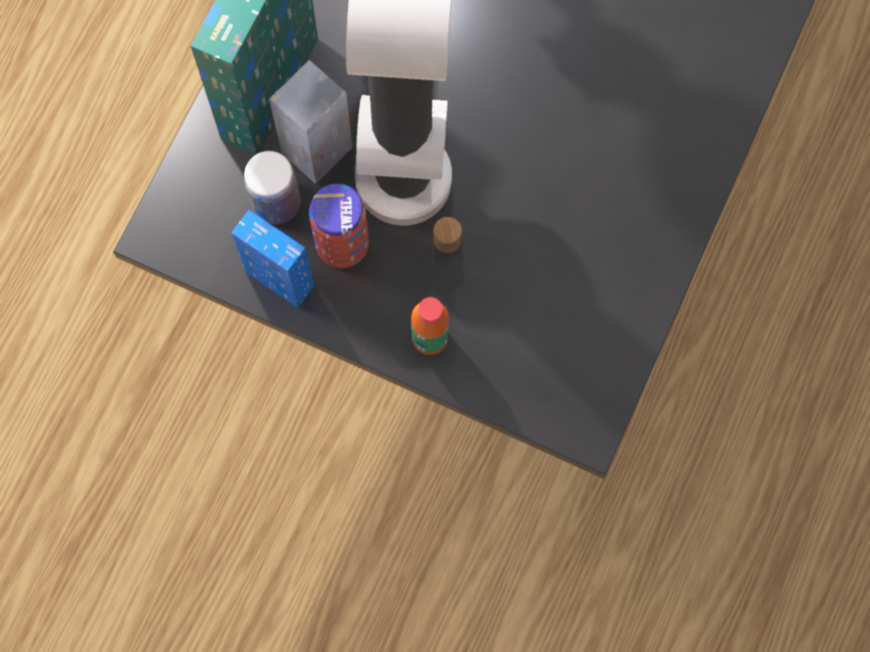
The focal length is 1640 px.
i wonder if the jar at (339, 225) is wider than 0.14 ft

yes

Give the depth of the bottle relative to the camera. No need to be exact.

I'd say 7 ft.

